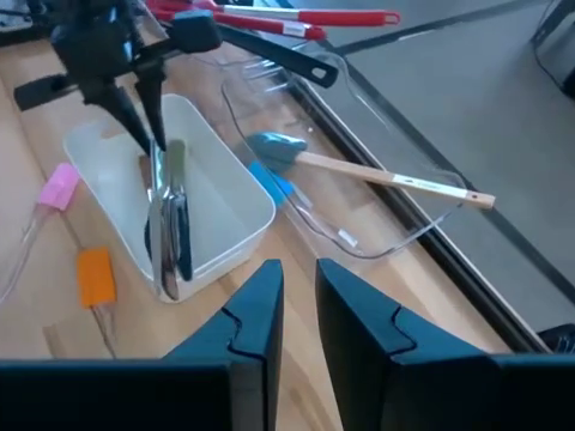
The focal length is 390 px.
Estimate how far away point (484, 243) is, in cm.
157.6
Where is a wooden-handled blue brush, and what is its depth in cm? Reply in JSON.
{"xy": [367, 169], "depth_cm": 43.2}
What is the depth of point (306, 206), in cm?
48.0
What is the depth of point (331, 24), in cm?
49.7
